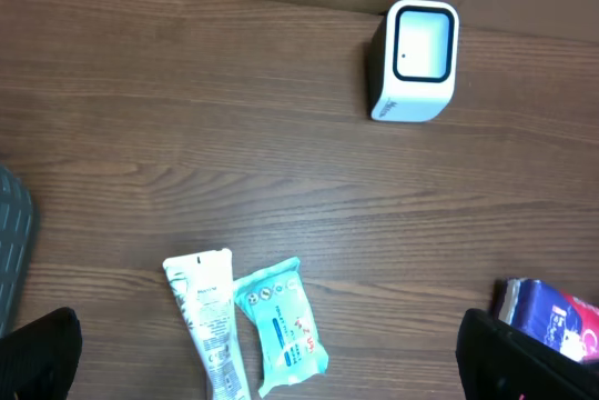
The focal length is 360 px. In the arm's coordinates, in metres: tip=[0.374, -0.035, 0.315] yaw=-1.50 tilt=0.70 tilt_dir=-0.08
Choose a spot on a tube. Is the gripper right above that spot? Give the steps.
Tube: pixel (199, 272)
Spot straight below the gripper: (227, 298)
Error right in the picture: about -0.031 m
Error up in the picture: about 0.026 m
Picture right, in the arm's axes = (cos(yaw), sin(yaw)) = (cos(-1.50), sin(-1.50)) = (0.071, -0.997)
Picture up, in the arm's axes = (-sin(yaw), cos(yaw)) = (0.997, 0.071)
Move = error right * picture right + error up * picture up = -0.031 * (0.071, -0.997) + 0.026 * (0.997, 0.071) = (0.024, 0.033) m
New position = tip + move = (0.374, -0.035) + (0.024, 0.033) = (0.398, -0.002) m
Length of the move = sqrt(0.024^2 + 0.033^2) = 0.041 m
Lined up (within 0.02 m)? 0.041 >= 0.02, so no
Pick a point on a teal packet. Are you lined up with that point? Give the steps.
Teal packet: pixel (270, 295)
Spot straight below the gripper: (227, 298)
Error right in the picture: about 0.045 m
Error up in the picture: about 0.004 m
Picture right, in the arm's axes = (cos(yaw), sin(yaw)) = (cos(-1.50), sin(-1.50)) = (0.071, -0.997)
Picture up, in the arm's axes = (-sin(yaw), cos(yaw)) = (0.997, 0.071)
Move = error right * picture right + error up * picture up = 0.045 * (0.071, -0.997) + 0.004 * (0.997, 0.071) = (0.007, -0.045) m
New position = tip + move = (0.374, -0.035) + (0.007, -0.045) = (0.381, -0.080) m
Length of the move = sqrt(0.007^2 + (-0.045)^2) = 0.046 m
Lined up (within 0.02 m)? 0.046 >= 0.02, so no
